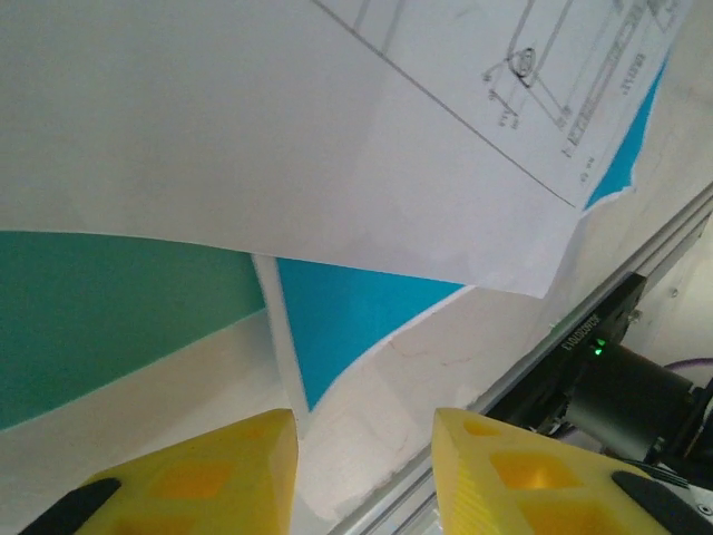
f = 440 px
- Camera-to-cyan sheet at (345,323) range?
- About 0.116 m.
- How far into the scene is the spot at (88,441), counting from the camera?
- About 0.083 m.
- What's the spatial distance between the cyan sheet at (345,323) and the spot at (622,213)?
- About 0.210 m.
- Which is nearer to the camera, would you say: the spot at (622,213) or the folder at (111,301)?
- The folder at (111,301).
- How far does the spot at (421,346) lie from the point of view of this shot?
- About 0.156 m.
- Say the depth of the spot at (250,70).
- About 0.074 m.
- How much distance separates the camera from the spot at (147,142)?
- About 0.068 m.
